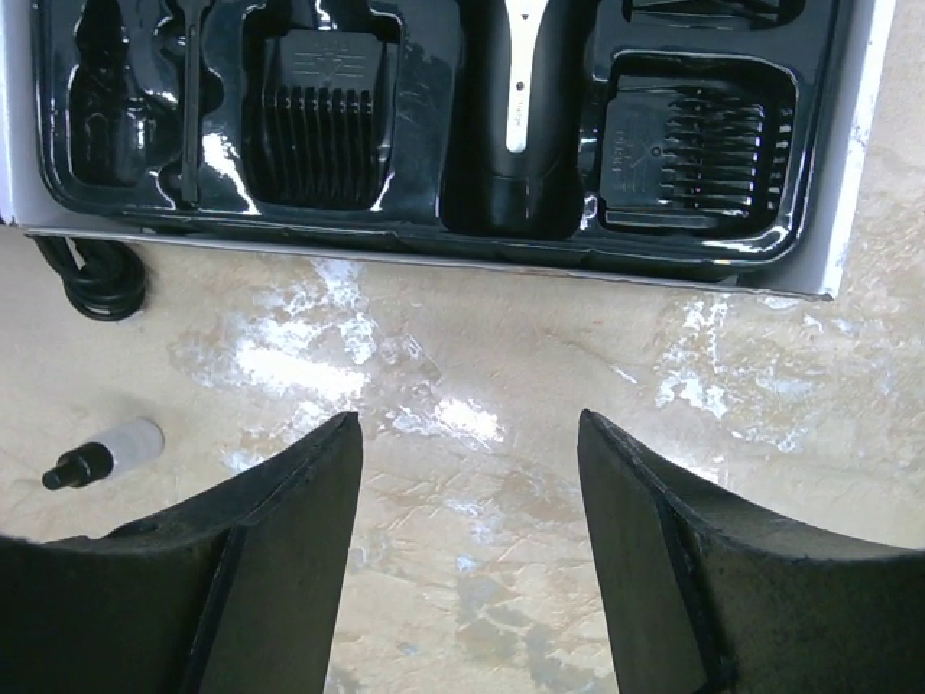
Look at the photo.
From the hand's current position, the box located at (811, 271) is to the right.
Measured along the approach axis, the fingertips are short of the box by 2 in.
Between the black tray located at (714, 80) and the small bottle, the end effector is closest to the black tray.
